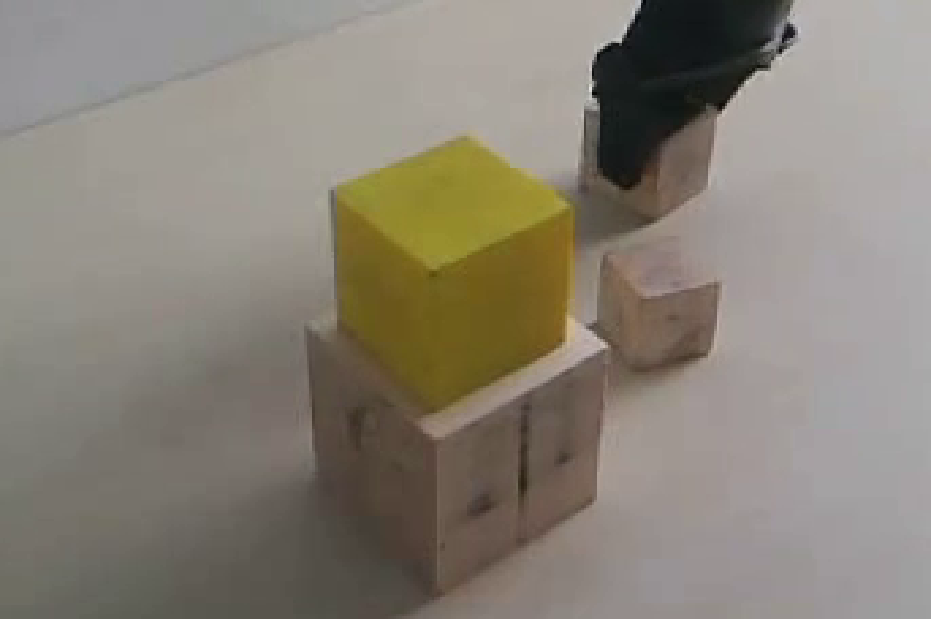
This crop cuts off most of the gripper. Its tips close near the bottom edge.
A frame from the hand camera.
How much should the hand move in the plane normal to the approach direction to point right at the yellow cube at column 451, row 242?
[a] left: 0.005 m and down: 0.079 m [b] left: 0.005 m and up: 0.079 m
[a] left: 0.005 m and down: 0.079 m
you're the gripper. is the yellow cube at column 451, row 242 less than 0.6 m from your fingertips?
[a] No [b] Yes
[b] Yes
